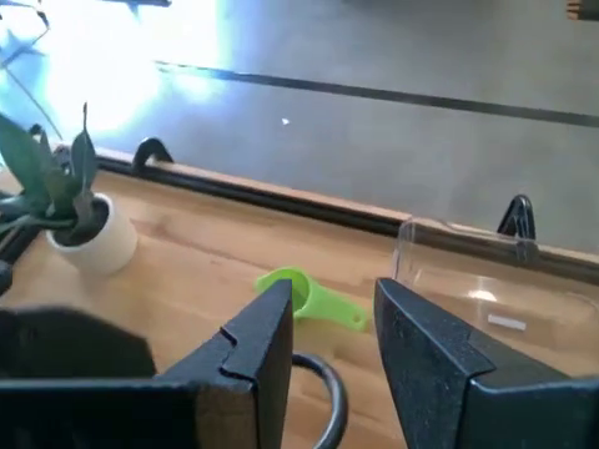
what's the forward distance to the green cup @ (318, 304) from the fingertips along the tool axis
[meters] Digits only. 0.33
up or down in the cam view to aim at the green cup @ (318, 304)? down
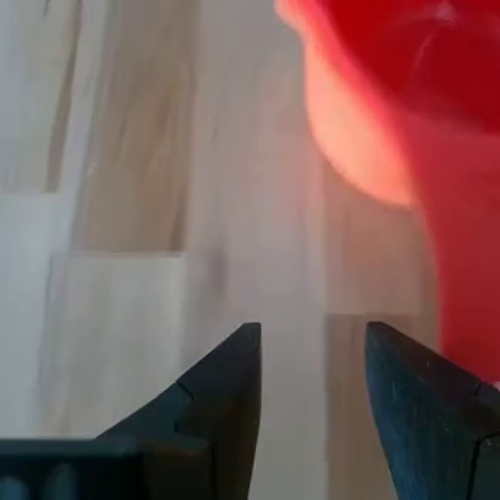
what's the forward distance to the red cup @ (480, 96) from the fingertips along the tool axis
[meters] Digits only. 0.07
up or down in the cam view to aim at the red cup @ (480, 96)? up
